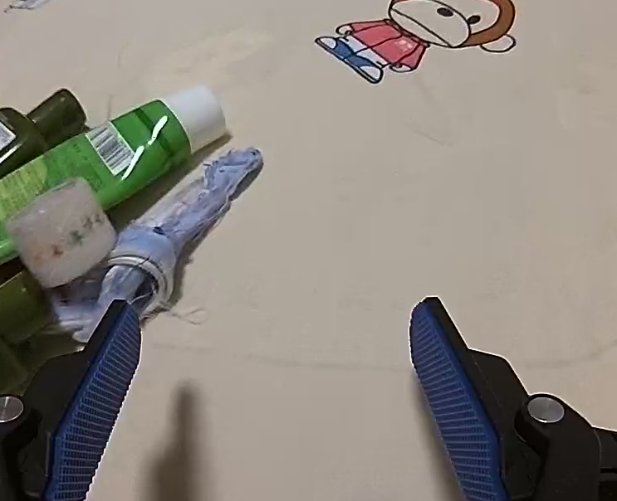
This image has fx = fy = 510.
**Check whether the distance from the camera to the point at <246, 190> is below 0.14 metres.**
no

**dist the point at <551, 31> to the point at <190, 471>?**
A string stretched from the point at <551, 31> to the point at <190, 471> would measure 27.0 centimetres.

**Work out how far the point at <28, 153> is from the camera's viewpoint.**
In this image, the depth of the point at <28, 153> is roughly 20.4 centimetres.

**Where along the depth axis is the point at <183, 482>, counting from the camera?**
From the viewpoint of this photo, the point at <183, 482> is 13.6 centimetres away.

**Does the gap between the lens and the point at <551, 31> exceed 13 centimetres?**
yes

